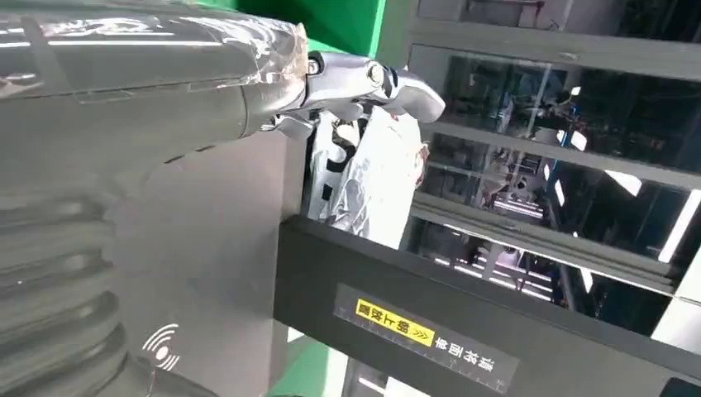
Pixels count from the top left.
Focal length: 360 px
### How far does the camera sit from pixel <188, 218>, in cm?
29.7

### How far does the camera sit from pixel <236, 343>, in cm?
41.2

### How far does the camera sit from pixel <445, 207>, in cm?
238.2

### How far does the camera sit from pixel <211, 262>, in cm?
33.7

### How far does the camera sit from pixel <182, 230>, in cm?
29.6

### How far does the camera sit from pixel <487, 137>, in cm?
219.2

